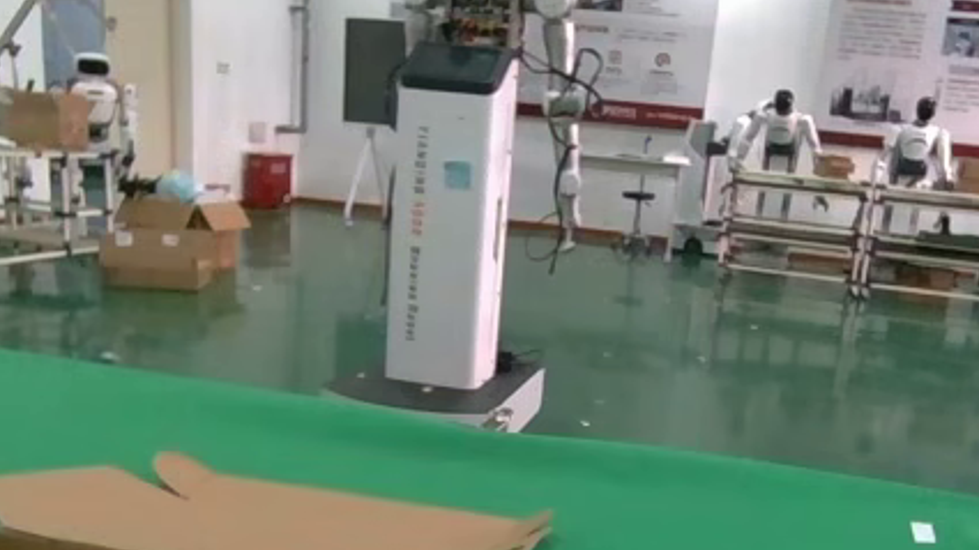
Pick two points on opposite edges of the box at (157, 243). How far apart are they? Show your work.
Actual span ≈ 72.2 cm
Edges: (103, 240), (238, 249)
Span in the image = sqrt((238 - 103)^2 + (249 - 240)^2) = 135 px
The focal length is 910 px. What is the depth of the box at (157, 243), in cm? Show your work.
Distance = focal length * actual span / span in the image = 910 * 72.2 / 135 = 486.7 cm
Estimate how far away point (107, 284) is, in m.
4.679
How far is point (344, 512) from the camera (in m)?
0.636
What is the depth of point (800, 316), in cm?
518.3
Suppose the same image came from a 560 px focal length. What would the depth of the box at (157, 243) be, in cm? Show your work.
Distance = focal length * actual span / span in the image = 560 * 72.2 / 135 = 299.5 cm
